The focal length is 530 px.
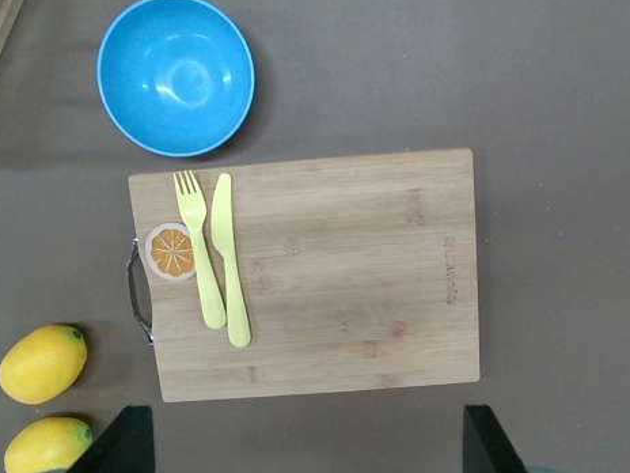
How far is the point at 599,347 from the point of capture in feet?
1.744

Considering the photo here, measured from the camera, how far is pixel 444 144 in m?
0.498

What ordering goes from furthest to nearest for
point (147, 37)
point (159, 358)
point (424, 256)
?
1. point (159, 358)
2. point (424, 256)
3. point (147, 37)

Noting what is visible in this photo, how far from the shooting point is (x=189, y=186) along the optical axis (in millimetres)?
505

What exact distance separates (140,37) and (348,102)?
193 millimetres

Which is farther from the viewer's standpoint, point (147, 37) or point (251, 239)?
point (251, 239)

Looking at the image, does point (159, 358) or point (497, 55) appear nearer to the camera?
point (497, 55)

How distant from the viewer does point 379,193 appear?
498 mm

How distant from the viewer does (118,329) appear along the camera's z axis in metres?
0.558

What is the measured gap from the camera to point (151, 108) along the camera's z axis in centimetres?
48.3

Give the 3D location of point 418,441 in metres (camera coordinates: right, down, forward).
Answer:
(0.112, 0.219, 0.565)

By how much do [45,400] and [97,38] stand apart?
353 mm

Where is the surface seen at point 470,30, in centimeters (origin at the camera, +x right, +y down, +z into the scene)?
(14.4, -19.1, 47.4)

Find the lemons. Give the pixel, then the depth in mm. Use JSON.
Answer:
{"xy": [44, 362], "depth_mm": 514}

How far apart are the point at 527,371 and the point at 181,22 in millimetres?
479

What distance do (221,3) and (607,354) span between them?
1.700 feet

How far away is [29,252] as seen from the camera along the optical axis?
54.5cm

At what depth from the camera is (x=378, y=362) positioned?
53.5 centimetres
